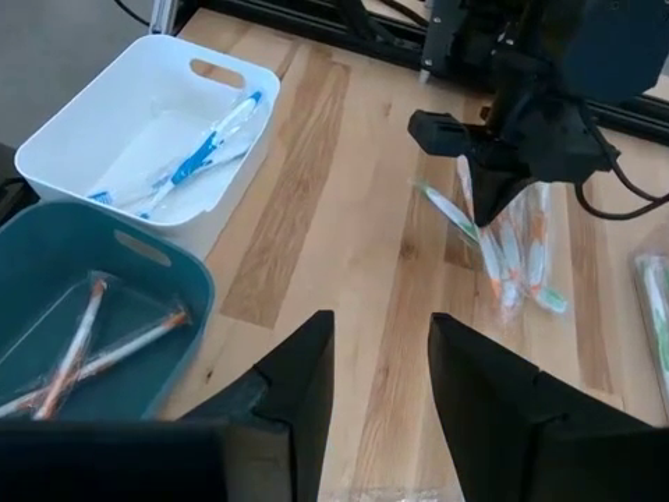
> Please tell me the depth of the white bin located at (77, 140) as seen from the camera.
It's roughly 0.372 m from the lens.
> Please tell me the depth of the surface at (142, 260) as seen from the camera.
It's roughly 0.330 m from the lens.
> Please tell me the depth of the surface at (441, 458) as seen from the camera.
It's roughly 0.331 m from the lens.
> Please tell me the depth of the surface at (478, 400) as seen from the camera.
It's roughly 0.075 m from the lens.
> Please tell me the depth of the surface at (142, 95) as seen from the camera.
It's roughly 0.434 m from the lens.
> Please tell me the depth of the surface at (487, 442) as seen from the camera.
It's roughly 0.072 m from the lens.
